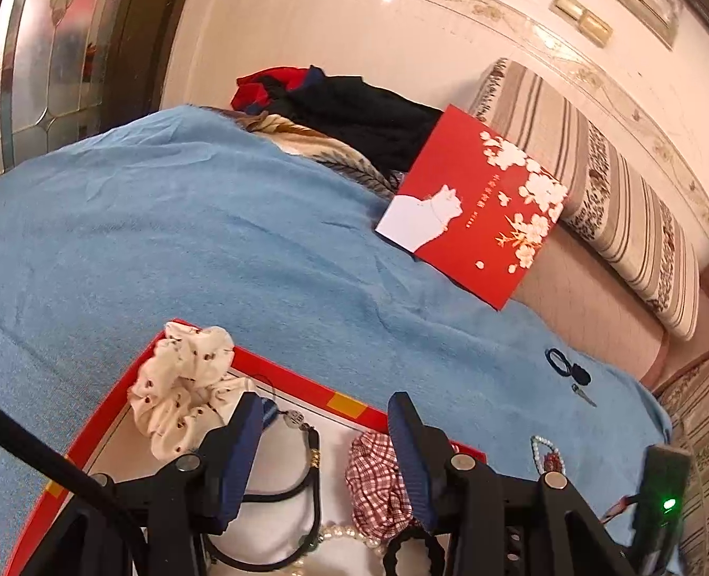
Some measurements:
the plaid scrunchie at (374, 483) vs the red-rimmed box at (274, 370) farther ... the red-rimmed box
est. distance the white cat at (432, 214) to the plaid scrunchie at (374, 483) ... 37 centimetres
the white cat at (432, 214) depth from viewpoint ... 45 centimetres
